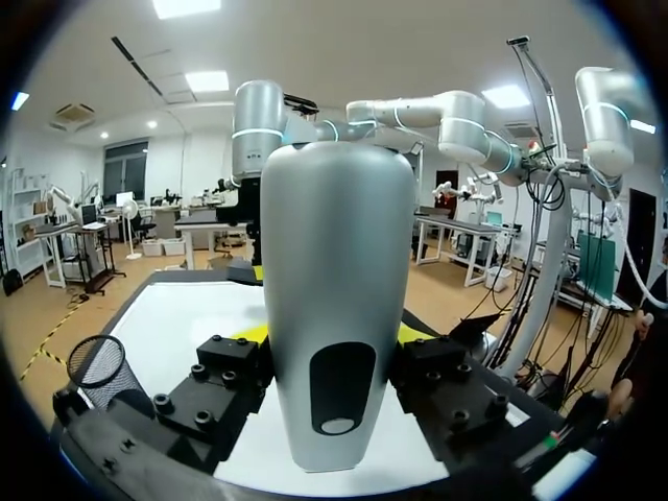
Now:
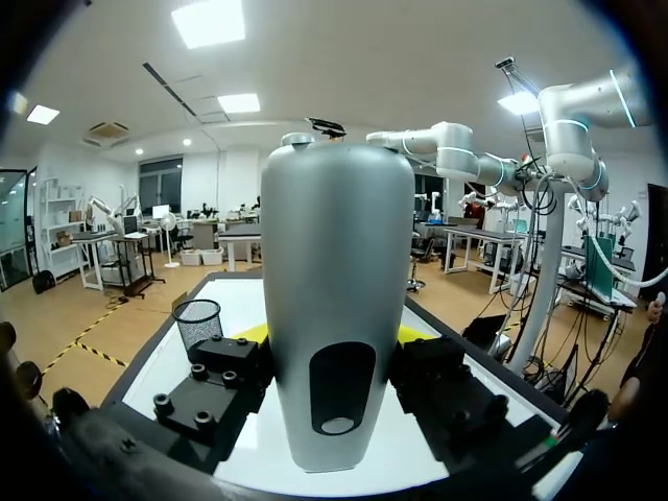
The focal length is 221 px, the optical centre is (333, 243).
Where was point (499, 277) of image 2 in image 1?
[475, 269]
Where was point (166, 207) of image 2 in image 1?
[129, 194]
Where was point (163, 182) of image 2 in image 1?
[127, 167]
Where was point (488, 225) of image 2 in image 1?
[460, 216]
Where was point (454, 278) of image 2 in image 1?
[427, 269]
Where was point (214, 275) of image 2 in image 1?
[156, 276]
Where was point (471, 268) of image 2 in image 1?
[443, 259]
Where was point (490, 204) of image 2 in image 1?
[466, 194]
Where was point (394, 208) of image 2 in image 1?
moved
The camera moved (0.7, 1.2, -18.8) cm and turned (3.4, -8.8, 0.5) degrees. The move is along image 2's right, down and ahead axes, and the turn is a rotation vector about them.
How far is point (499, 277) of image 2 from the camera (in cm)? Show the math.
In image 1: (475, 269)
Lens distortion: too large to triangulate
Estimated depth: about 280.6 cm
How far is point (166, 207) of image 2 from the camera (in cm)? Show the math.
In image 1: (129, 194)
Lens distortion: too large to triangulate
Estimated depth: about 441.4 cm
